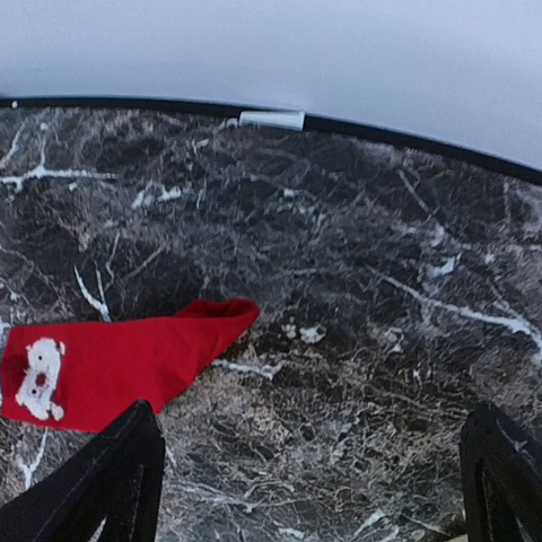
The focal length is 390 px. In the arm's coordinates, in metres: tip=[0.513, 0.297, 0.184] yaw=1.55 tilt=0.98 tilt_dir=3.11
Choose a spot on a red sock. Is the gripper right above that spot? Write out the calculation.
Red sock: pixel (62, 375)
Where the gripper would land: (309, 415)
Offset right in the picture: about -0.176 m
Offset up in the picture: about 0.014 m
Picture right, in the arm's axes = (cos(yaw), sin(yaw)) = (cos(1.55), sin(1.55)) = (0.021, 1.000)
Picture up, in the arm's axes = (-sin(yaw), cos(yaw)) = (-1.000, 0.021)
Move = offset right * picture right + offset up * picture up = -0.176 * (0.021, 1.000) + 0.014 * (-1.000, 0.021) = (-0.018, -0.176) m
Goal = tip + move = (0.513, 0.297) + (-0.018, -0.176) = (0.495, 0.121) m
Distance to move = sqrt((-0.018)^2 + (-0.176)^2) = 0.177 m
Lined up (within 0.02 m)? 0.177 >= 0.02, so no
